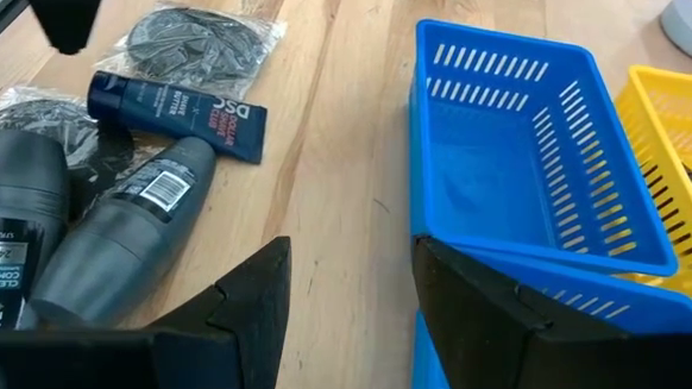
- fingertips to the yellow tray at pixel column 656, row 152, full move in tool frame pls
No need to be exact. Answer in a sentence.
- In the tool frame, the yellow tray at pixel column 656, row 152 is offset from the fingertips by 17cm right, 0cm up and 10cm forward.
